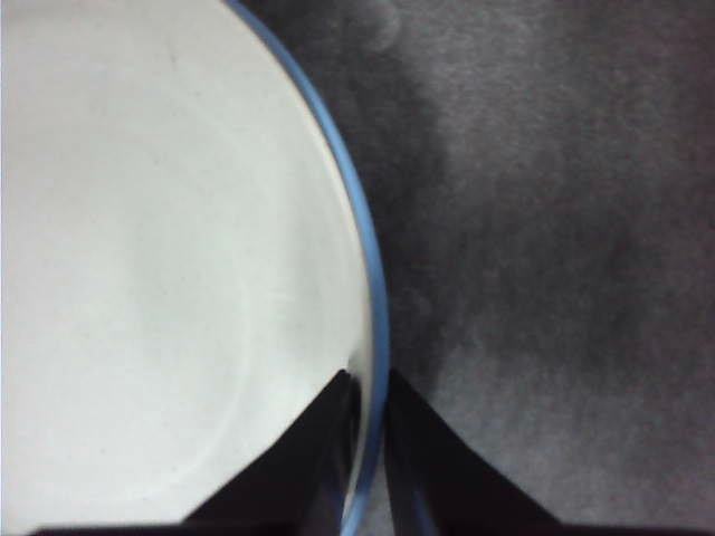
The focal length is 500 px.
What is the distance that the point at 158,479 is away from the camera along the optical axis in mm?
152

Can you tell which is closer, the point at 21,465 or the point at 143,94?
the point at 143,94

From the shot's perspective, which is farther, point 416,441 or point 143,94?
point 143,94

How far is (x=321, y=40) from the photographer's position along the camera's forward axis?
14.2cm

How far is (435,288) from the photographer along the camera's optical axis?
0.135 m

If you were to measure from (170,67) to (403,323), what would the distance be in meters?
0.093

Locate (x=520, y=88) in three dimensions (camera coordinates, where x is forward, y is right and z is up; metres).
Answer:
(0.129, 0.039, 0.046)

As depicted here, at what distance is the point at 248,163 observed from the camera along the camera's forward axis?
0.440 feet

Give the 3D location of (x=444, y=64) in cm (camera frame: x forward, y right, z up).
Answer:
(13.4, 2.1, 5.4)

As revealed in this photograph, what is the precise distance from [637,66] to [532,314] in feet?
0.214

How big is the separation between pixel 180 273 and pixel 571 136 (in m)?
0.113

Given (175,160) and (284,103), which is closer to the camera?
(284,103)

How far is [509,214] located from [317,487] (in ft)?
0.276

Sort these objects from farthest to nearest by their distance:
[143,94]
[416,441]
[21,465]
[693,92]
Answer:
[21,465], [143,94], [693,92], [416,441]

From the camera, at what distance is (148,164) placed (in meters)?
0.148

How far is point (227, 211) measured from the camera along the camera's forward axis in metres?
0.141

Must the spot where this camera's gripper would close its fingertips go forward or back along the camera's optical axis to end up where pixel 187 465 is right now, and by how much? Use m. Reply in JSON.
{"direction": "forward", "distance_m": 0.026}

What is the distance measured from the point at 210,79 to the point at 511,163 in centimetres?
8.0

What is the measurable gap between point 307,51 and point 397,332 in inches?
3.27

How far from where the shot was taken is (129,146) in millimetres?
149

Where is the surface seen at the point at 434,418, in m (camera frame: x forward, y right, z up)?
(0.095, 0.013, -0.029)

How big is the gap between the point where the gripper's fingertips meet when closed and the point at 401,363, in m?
0.018

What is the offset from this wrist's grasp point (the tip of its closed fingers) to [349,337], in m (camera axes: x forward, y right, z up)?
(0.001, -0.005, 0.012)

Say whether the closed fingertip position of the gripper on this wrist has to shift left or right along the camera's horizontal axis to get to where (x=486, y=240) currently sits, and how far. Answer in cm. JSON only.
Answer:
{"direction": "right", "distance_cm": 3.0}

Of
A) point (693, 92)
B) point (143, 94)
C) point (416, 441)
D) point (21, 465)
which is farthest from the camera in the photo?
point (21, 465)

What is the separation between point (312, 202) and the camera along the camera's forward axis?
4.99 inches

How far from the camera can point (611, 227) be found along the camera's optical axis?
124mm
